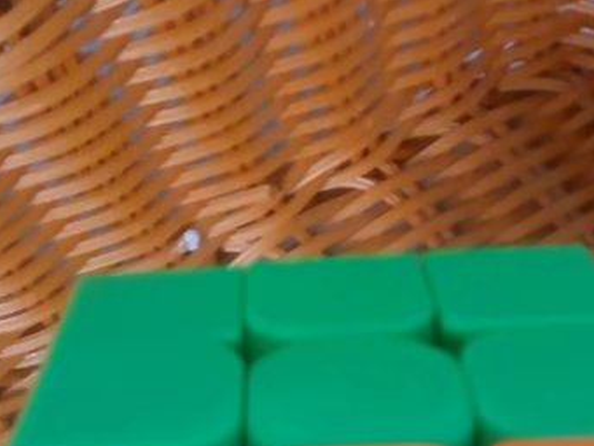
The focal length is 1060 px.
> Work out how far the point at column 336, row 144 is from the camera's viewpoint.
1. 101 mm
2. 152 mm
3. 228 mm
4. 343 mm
3
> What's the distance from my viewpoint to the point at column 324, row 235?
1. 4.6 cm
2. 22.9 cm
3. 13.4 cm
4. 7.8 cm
2
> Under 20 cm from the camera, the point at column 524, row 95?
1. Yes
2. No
2
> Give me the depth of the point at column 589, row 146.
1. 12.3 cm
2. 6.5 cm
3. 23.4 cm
3
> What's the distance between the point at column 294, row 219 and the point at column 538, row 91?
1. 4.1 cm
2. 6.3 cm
2
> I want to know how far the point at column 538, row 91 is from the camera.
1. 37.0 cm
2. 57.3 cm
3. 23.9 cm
3
